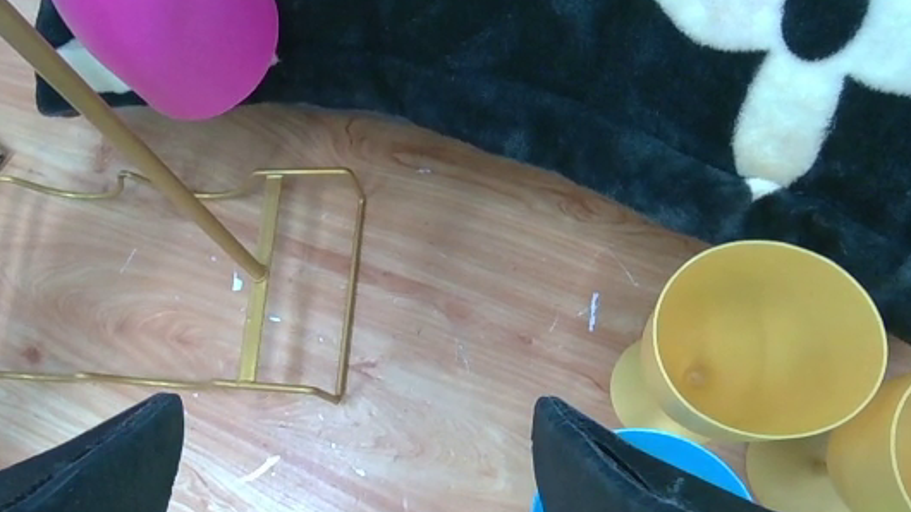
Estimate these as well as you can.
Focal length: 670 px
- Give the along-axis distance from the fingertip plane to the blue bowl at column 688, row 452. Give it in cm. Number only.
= 5.0
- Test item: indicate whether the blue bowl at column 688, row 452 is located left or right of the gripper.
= right
